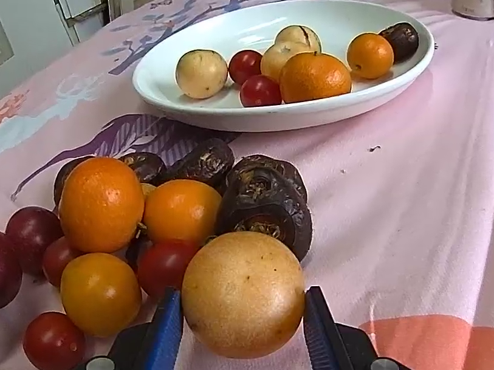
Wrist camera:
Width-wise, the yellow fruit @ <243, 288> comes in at 1.6 inches.
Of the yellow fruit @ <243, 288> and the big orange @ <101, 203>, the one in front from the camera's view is the yellow fruit.
